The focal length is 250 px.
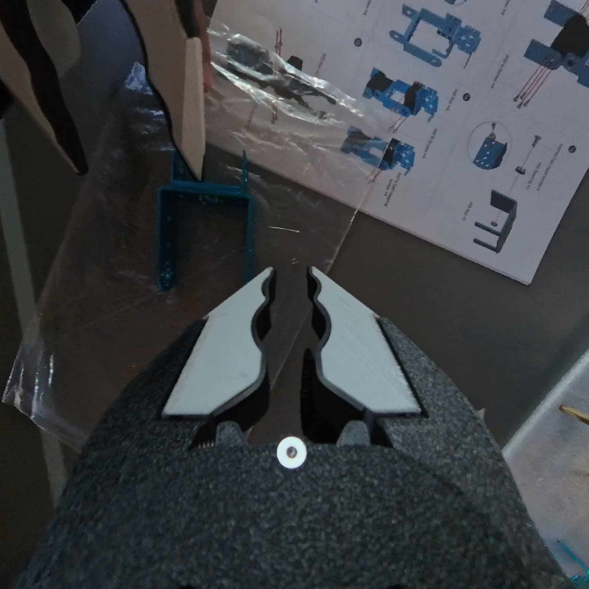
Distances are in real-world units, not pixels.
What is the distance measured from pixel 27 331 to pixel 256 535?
0.227 meters

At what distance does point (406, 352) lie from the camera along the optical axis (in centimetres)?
8.0

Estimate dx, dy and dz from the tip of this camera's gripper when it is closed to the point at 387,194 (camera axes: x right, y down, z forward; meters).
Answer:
(0.069, -0.058, 0.028)

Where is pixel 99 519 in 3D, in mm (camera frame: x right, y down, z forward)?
(-34, 39, 43)

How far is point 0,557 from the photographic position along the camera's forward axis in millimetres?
191

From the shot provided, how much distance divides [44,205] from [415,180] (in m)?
0.259

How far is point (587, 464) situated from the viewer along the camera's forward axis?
8.26 inches

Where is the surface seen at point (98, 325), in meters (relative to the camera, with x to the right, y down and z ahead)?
(-0.141, 0.022, 0.178)

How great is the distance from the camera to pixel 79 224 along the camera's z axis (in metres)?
0.170

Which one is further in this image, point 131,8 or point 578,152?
point 578,152

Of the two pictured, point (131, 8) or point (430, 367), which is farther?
point (131, 8)

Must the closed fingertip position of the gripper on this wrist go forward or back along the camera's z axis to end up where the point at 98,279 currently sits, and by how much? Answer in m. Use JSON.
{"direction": "forward", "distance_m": 0.022}

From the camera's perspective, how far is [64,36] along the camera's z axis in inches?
5.24

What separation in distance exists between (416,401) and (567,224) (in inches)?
9.17

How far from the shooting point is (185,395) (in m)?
0.067

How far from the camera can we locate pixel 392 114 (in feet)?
0.572

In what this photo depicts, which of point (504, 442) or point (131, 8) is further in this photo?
point (504, 442)

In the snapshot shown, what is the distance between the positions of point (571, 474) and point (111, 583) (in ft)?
1.095

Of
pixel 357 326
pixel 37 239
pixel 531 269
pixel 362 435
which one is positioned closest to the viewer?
pixel 362 435

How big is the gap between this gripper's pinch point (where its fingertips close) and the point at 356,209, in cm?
7.2

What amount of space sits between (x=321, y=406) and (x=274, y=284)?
0.071m

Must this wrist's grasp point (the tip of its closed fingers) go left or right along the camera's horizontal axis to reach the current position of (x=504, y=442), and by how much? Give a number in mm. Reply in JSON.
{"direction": "right", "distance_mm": 177}

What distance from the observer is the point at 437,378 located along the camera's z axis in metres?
0.071

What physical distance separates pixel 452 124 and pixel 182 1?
0.176m

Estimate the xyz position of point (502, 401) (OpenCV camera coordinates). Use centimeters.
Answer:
(17.2, 8.8, 20.4)

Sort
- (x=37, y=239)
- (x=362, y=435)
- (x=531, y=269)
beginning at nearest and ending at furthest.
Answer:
(x=362, y=435), (x=37, y=239), (x=531, y=269)

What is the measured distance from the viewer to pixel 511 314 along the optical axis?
0.196 m
